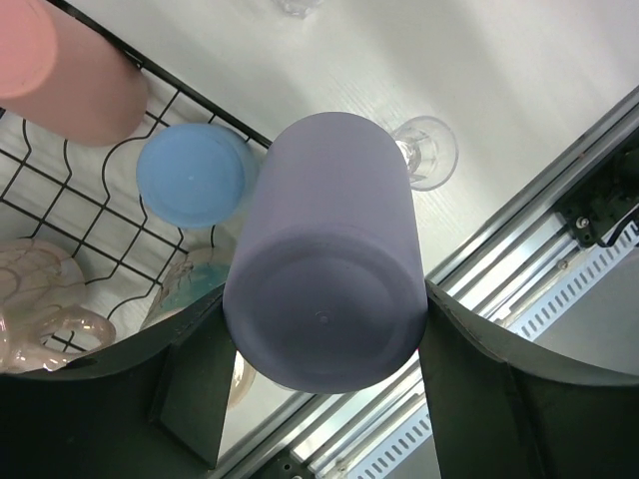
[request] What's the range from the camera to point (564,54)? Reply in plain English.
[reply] The camera sees point (564,54) at a depth of 42.3 cm.
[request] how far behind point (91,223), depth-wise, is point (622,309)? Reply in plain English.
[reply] Seen from the camera, point (622,309) lies further off than point (91,223) by about 14.9 cm.
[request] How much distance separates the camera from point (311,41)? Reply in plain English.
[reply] Point (311,41) has a depth from the camera of 37.1 cm.
